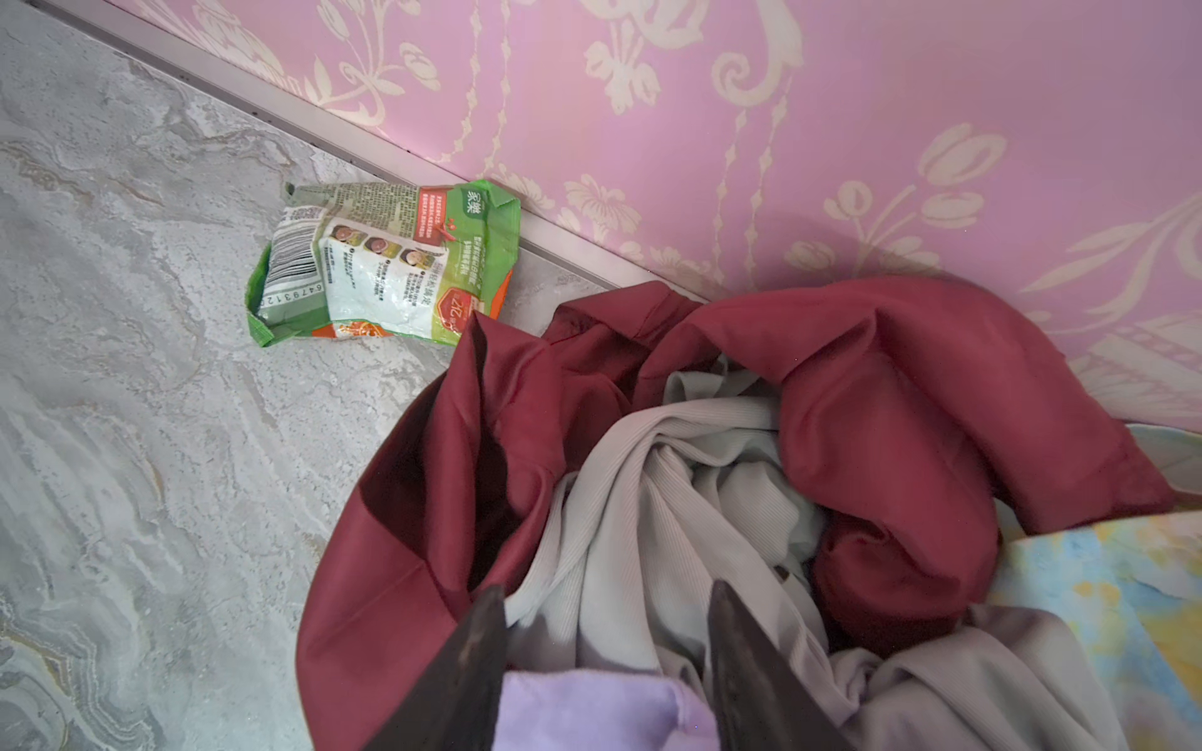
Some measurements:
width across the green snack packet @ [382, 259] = 0.093 m.
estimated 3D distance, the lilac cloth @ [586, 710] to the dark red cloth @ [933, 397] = 0.158 m.
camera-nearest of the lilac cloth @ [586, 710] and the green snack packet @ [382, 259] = The lilac cloth.
